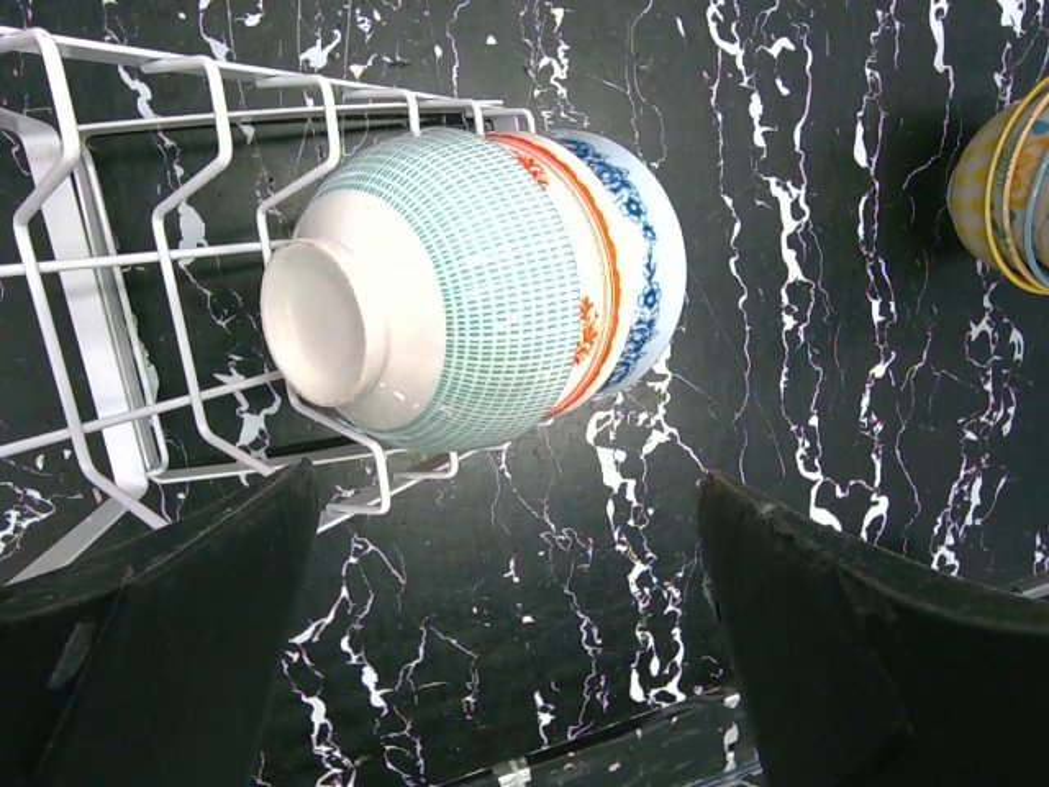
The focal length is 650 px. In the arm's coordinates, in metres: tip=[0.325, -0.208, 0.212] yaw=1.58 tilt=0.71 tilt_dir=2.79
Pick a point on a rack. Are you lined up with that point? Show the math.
Rack: at (99, 213)
Where the gripper would land, going straight down: (459, 426)
Gap right in the picture ≈ -0.128 m
Gap up in the picture ≈ 0.069 m
Picture right, in the arm's axes = (cos(yaw), sin(yaw)) = (cos(1.58), sin(1.58)) = (-0.009, 1.000)
Picture up, in the arm's axes = (-sin(yaw), cos(yaw)) = (-1.000, -0.009)
Move = gap right · picture right + gap up · picture up = -0.128 · (-0.009, 1.000) + 0.069 · (-1.000, -0.009) = (-0.068, -0.129) m
New position = tip + move = (0.325, -0.208) + (-0.068, -0.129) = (0.257, -0.337) m
Distance to move = √((-0.068)² + (-0.129)²) = 0.146 m
Lined up (within 0.02 m)? 0.146 ≥ 0.02, so no
